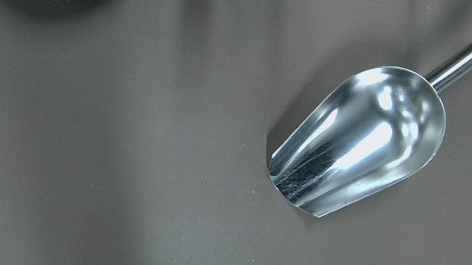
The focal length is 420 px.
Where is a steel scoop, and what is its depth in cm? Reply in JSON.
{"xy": [363, 140], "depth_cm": 35.7}
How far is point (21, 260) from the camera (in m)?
0.364
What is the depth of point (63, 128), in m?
0.357
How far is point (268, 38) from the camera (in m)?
0.365
